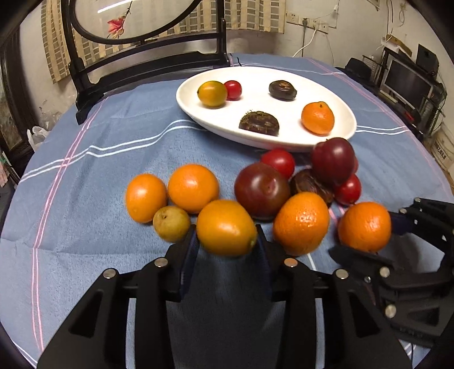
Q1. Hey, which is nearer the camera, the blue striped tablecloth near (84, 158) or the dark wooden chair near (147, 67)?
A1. blue striped tablecloth

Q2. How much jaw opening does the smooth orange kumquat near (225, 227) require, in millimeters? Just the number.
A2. 36

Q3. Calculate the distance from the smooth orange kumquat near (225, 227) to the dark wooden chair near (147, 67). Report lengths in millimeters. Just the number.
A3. 385

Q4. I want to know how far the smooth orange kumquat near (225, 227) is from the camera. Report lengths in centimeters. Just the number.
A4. 9.3

